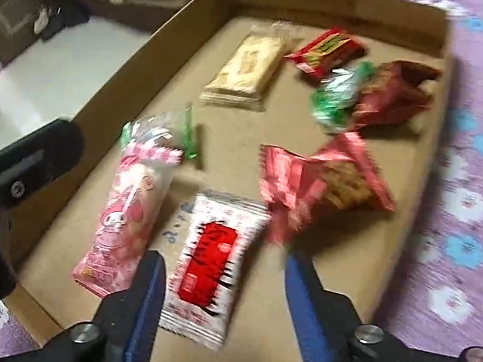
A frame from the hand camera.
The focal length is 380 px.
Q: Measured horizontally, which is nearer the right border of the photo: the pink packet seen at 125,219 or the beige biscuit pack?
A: The beige biscuit pack
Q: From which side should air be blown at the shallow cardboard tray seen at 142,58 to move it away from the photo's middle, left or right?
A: Right
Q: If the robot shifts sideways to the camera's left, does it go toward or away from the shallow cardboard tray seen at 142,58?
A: Toward
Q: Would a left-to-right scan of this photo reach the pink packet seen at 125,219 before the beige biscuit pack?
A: Yes
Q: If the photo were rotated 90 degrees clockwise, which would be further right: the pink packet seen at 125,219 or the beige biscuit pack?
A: The beige biscuit pack
